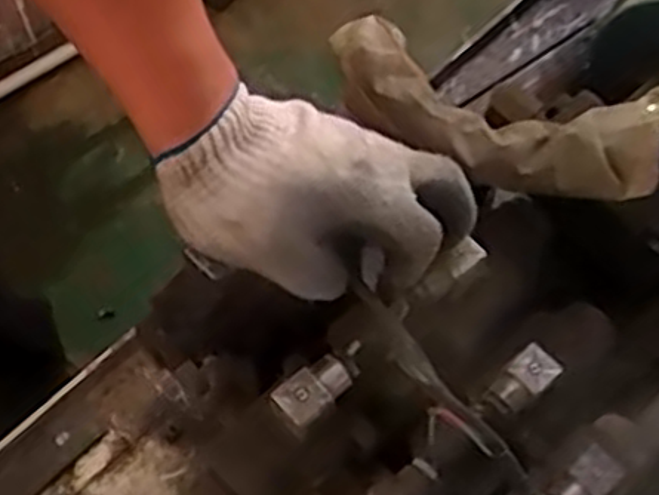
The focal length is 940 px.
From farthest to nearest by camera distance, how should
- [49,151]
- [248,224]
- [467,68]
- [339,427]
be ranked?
1. [49,151]
2. [467,68]
3. [339,427]
4. [248,224]

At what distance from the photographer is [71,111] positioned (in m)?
1.216

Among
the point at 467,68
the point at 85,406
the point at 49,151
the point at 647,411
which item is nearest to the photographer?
the point at 647,411

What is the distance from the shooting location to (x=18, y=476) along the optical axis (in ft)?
2.394

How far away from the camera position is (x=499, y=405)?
564mm

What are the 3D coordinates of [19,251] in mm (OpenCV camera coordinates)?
(-403, 4, 1202)

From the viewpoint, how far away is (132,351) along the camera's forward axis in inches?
29.83

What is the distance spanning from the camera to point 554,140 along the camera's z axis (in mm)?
560

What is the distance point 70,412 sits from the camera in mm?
759

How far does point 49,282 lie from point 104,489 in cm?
51.9

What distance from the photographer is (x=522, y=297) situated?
0.640 meters

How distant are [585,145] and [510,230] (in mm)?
81

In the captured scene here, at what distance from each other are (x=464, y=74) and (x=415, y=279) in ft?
1.335

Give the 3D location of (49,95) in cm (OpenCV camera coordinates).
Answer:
(-36.9, -20.0, 122.4)

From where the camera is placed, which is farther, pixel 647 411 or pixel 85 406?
pixel 85 406

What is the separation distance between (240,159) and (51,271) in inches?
31.26

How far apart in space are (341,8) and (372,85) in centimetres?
83.7

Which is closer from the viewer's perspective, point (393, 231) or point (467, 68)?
point (393, 231)

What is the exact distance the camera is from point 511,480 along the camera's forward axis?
542mm

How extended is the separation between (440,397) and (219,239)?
0.155 meters

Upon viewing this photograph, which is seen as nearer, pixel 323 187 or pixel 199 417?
pixel 323 187

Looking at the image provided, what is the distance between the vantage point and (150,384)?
75.9cm

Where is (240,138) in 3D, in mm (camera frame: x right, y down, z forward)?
(-44, -54, 466)
